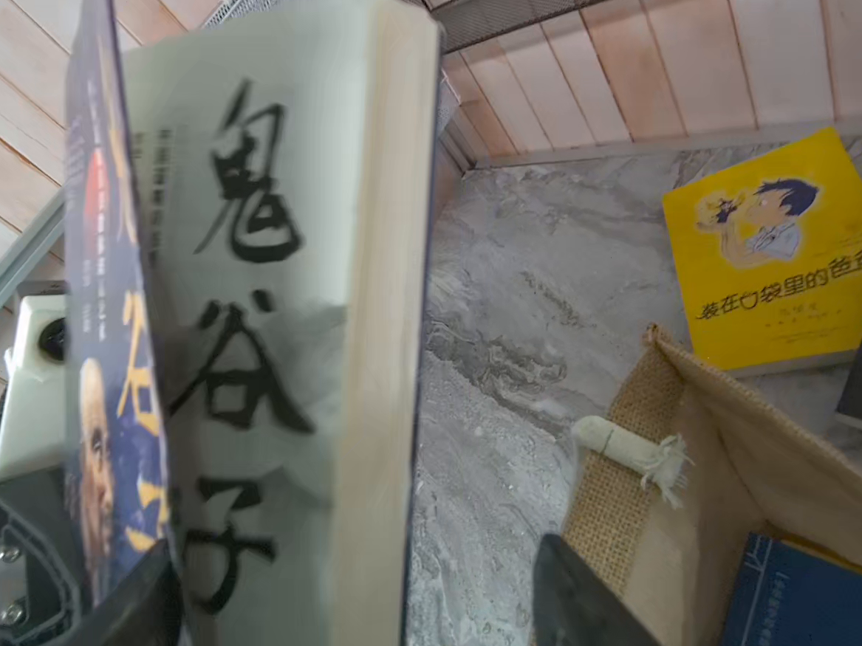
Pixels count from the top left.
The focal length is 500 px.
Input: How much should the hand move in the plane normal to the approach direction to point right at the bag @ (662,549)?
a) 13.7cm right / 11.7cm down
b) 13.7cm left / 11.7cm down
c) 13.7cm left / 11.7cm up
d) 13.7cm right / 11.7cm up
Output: a
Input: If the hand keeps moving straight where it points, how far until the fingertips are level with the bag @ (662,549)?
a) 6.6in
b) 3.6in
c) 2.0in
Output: b
